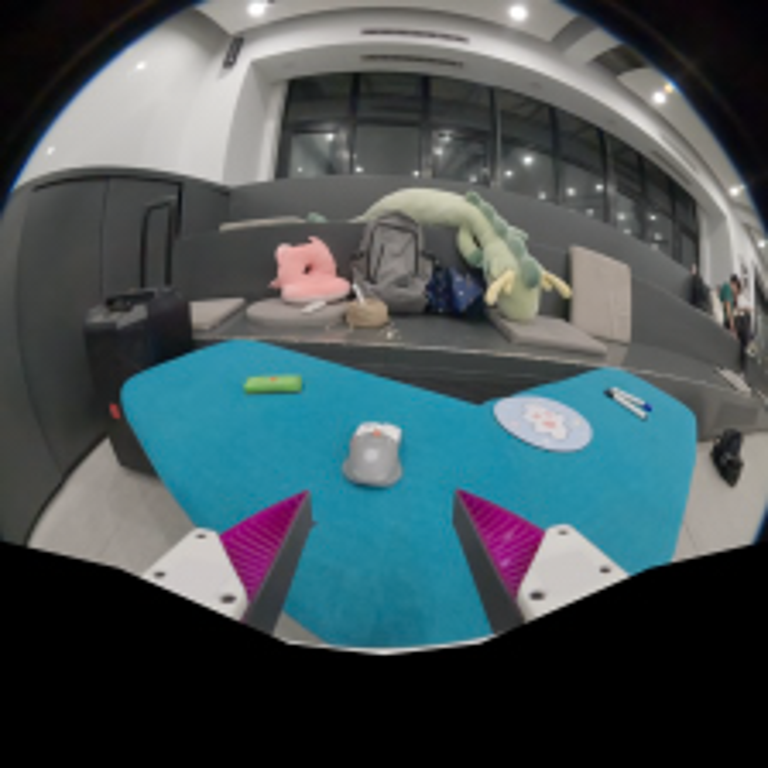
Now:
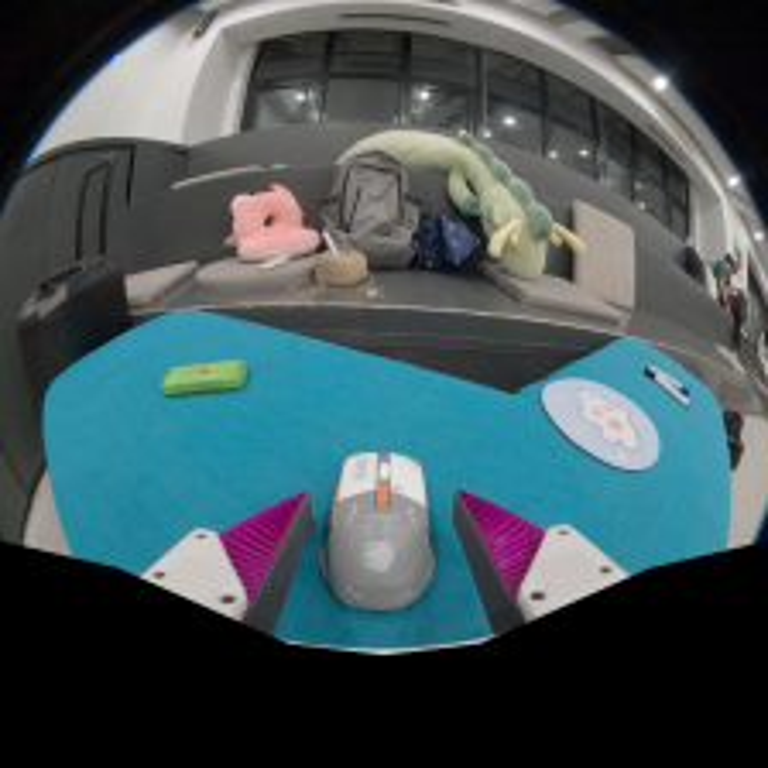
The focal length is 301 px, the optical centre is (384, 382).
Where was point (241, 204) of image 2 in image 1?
[284, 253]
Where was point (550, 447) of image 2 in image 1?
[490, 432]
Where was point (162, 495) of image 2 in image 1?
[250, 441]
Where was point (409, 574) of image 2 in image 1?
[385, 467]
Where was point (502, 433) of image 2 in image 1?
[458, 423]
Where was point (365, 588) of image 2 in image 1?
[363, 471]
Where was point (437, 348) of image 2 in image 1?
[438, 378]
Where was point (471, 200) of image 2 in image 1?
[476, 254]
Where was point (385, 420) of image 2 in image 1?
[386, 412]
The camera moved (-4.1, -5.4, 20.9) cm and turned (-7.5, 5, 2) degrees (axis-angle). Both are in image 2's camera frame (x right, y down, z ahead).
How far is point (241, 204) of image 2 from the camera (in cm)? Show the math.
Match in image 1: (284, 253)
Lens distortion: too large to triangulate
Depth ≈ 81.3 cm
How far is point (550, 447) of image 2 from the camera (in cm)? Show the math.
Match in image 1: (490, 432)
Lens distortion: too large to triangulate
Depth ≈ 27.6 cm
